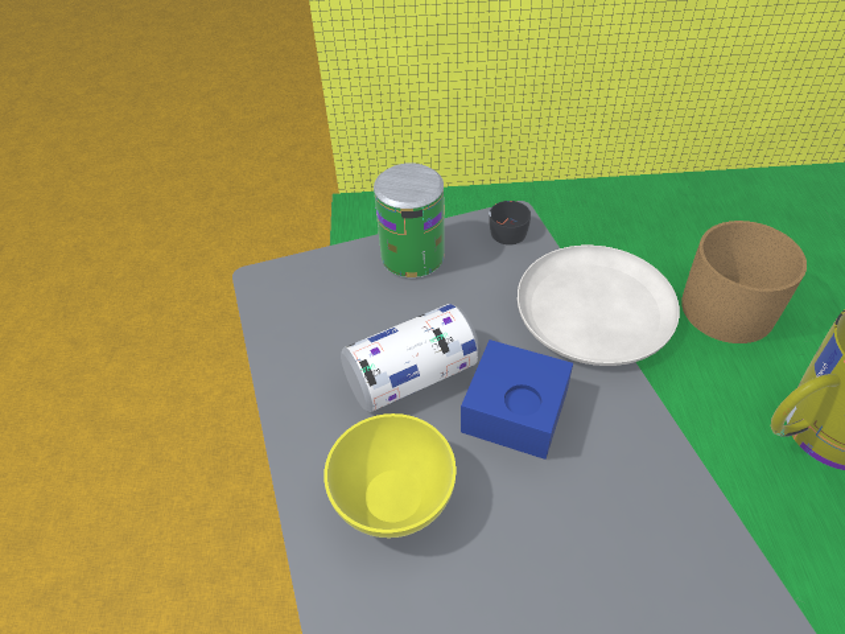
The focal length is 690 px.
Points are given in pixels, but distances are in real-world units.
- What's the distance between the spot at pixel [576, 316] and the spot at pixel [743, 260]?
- about 19.2 centimeters
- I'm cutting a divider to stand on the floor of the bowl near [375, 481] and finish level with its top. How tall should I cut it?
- about 4.7 centimeters
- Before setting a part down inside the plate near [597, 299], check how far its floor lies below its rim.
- about 1.5 centimeters
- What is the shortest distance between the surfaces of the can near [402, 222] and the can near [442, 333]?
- about 8.4 centimeters
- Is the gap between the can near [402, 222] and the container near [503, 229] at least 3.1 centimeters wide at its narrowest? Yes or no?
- yes
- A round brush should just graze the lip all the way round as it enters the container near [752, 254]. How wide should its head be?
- about 9.3 centimeters
